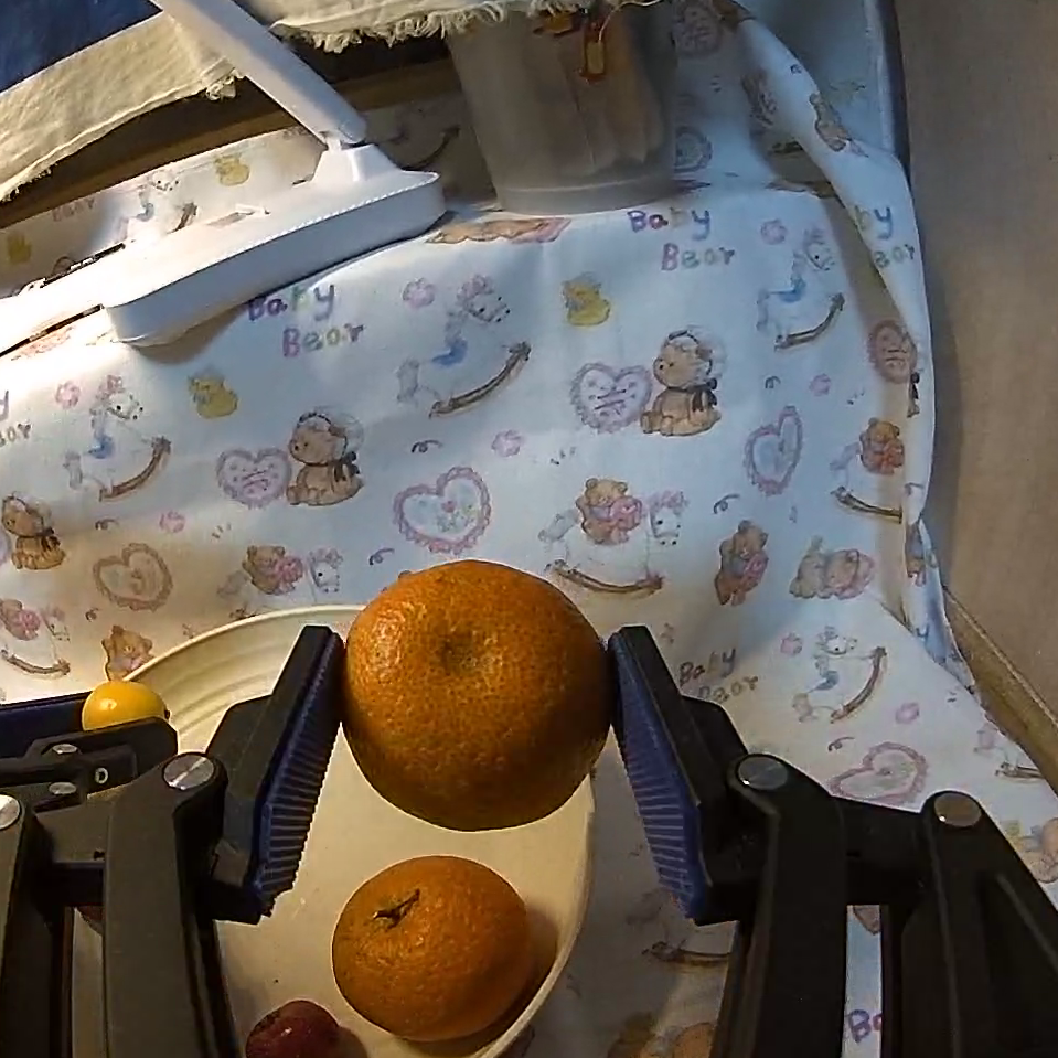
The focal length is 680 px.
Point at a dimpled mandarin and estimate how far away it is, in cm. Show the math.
Pixel: (478, 680)
Edge pixels: (343, 695), (610, 695)
Span in the image = 610 − 343 = 267 px
True span ≈ 4.3 cm
Distance from the camera = focal length × true span / span in the image = 680 × 4.3 / 267 = 11.0 cm
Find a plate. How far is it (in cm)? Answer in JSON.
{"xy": [276, 959], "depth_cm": 15.1}
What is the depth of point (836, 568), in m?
0.27
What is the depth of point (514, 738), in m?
0.10
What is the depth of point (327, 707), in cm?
10.1
